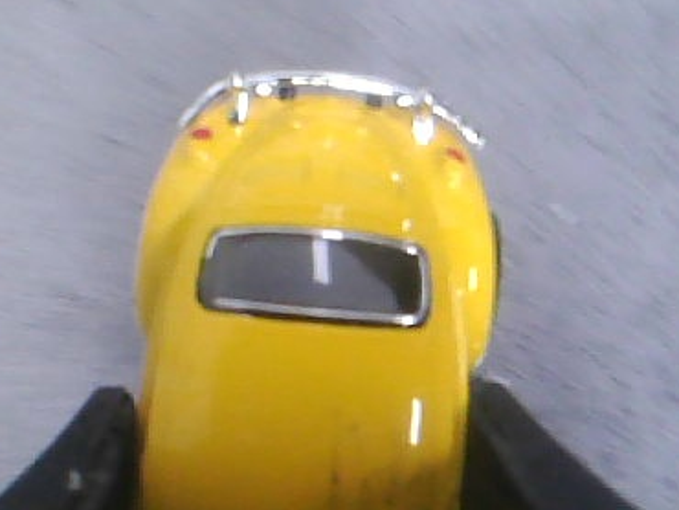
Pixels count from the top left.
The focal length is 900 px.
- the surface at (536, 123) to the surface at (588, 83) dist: 0.02 m.
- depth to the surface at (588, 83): 0.27 m.
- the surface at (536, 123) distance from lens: 0.27 m.
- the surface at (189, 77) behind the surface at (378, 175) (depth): 0.18 m.
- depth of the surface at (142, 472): 0.10 m.
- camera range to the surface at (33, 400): 0.28 m.
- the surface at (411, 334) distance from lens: 0.10 m.
